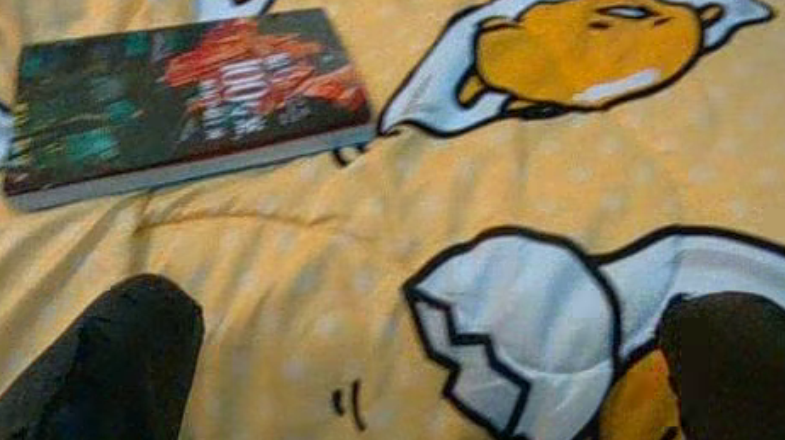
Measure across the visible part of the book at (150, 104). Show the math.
True size ≈ 19.4 cm
Edge pixels: (15, 130), (352, 66)
Apparent size = √((352 - 15)² + (130 - 66)²) = 343 px
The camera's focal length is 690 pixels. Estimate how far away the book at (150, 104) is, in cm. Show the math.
Depth = focal length × true size / apparent size = 690 × 19.4 / 343 = 39.0 cm
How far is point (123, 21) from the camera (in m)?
0.461
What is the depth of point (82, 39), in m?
0.440
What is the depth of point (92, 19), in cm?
45.8
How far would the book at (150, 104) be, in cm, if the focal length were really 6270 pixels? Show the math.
Depth = focal length × true size / apparent size = 6270 × 19.4 / 343 = 354.6 cm
